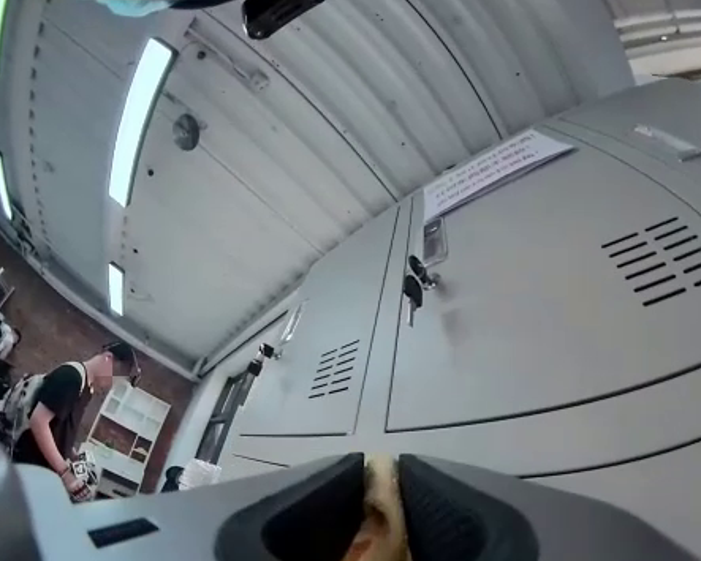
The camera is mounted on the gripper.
larger camera distance pixel (348, 429) or pixel (586, 430) ... Pixel (348, 429)
depth of pixel (396, 112) ... 121.6 cm
lens-to-pixel (274, 288) distance ... 231.4 cm
farther target (pixel (551, 169), pixel (486, 308)) ... Pixel (551, 169)
measured distance pixel (551, 169) to pixel (298, 214) ... 167.7 cm
measured depth of pixel (298, 214) ... 174.0 cm
